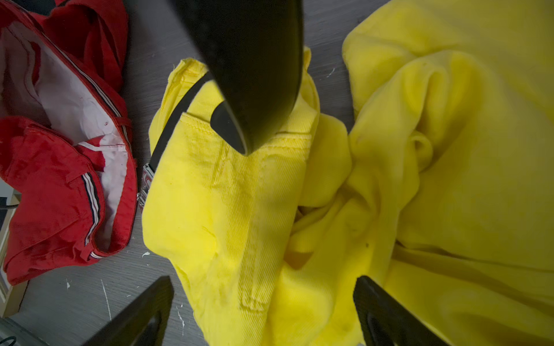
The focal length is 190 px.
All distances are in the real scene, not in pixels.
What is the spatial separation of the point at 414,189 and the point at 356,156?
0.143ft

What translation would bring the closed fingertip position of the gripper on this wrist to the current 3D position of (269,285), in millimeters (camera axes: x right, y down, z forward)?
(1, 20, 36)

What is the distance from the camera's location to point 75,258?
30.0 cm

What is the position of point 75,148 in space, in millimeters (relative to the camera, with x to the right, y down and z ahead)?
(-329, -42, 333)

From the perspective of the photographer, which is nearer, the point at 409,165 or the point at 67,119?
the point at 409,165

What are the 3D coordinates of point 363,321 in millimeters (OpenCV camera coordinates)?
(43, 62, 87)

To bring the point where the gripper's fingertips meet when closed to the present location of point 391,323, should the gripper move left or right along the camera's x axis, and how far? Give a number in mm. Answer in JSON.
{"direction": "right", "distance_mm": 44}

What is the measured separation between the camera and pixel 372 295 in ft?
0.261

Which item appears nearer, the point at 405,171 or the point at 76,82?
the point at 405,171

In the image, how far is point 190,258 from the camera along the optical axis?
0.624ft

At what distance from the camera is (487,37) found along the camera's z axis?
14.8 centimetres

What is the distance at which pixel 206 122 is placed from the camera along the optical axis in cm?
17.1

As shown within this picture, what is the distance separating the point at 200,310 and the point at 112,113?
0.289 meters

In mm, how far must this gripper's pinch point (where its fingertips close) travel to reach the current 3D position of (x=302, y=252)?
55

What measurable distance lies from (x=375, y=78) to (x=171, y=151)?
0.195 meters

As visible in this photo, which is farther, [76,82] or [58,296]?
[58,296]

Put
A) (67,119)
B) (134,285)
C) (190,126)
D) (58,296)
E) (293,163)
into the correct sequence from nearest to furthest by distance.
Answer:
1. (293,163)
2. (190,126)
3. (134,285)
4. (67,119)
5. (58,296)

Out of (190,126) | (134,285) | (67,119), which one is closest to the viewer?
(190,126)

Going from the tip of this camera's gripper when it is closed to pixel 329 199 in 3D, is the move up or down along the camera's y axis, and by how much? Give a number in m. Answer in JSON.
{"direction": "up", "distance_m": 0.032}

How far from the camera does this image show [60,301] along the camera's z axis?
0.357 meters

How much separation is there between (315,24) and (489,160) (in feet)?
0.693

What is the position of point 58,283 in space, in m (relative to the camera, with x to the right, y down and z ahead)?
(-0.396, 0.194, 0.367)

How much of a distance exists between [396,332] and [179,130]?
0.619 feet

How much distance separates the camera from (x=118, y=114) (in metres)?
0.303

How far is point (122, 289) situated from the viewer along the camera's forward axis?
297 mm

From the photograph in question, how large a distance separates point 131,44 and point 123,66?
45 mm

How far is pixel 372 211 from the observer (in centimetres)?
14.2
